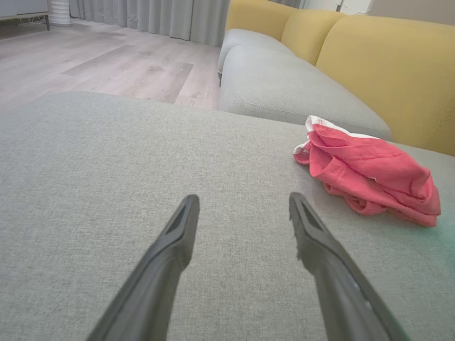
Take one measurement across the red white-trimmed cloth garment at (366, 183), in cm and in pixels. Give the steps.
Physical span ≈ 8.8 cm
Edge pixels: (356, 211), (382, 140)
Span in the image = √((382 - 356)² + (211 - 140)²) = 76 px
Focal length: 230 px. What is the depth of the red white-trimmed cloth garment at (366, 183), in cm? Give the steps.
Depth = focal length · physical span / span in the image = 230 · 8.8 / 76 = 26.6 cm
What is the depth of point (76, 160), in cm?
25.3
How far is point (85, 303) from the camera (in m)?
0.155
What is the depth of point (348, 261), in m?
0.070
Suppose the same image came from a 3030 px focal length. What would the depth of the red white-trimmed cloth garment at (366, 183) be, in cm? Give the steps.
Depth = focal length · physical span / span in the image = 3030 · 8.8 / 76 = 350.8 cm
